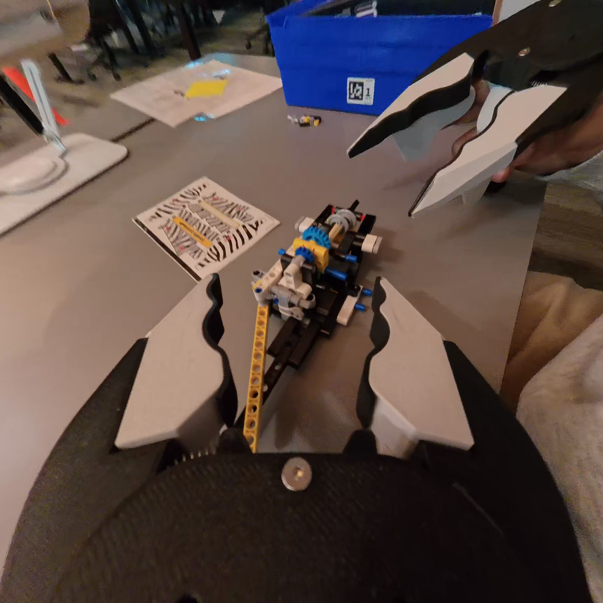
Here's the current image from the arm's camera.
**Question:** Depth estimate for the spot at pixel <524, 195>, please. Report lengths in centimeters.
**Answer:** About 25.7 centimeters.

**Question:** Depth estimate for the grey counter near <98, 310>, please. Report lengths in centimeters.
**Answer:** About 22.8 centimeters.

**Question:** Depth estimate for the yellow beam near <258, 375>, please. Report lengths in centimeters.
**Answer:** About 15.7 centimeters.

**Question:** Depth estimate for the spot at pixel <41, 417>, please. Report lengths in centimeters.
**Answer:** About 18.0 centimeters.

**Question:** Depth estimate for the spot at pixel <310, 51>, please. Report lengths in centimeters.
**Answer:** About 35.0 centimeters.

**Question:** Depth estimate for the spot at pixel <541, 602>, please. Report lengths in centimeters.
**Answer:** About 3.6 centimeters.

